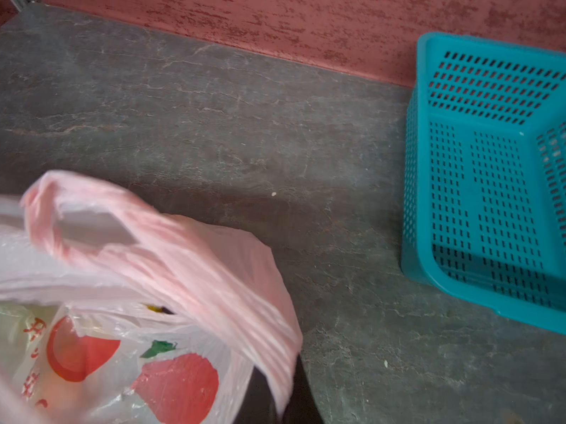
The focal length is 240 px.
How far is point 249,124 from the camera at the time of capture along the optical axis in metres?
0.395

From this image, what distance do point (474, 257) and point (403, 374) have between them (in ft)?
0.563

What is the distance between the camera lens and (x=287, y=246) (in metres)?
0.316

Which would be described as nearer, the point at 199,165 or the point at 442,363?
the point at 442,363

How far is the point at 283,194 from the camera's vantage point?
0.347 meters

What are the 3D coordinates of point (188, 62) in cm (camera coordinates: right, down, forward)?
(-18.6, -27.6, 45.1)

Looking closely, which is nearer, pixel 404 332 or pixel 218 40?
pixel 404 332

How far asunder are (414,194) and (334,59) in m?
0.354

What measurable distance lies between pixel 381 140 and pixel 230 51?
1.114 ft

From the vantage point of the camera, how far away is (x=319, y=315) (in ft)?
0.934

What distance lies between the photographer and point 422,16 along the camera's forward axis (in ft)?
1.236

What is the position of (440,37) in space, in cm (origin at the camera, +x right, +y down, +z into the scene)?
(22.3, -23.3, 34.0)

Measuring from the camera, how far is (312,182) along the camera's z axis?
1.173 ft

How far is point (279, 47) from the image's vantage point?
18.74 inches

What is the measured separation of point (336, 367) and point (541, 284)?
0.281m

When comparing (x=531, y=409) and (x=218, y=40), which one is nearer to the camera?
(x=531, y=409)

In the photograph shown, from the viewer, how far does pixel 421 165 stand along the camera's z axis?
0.248m
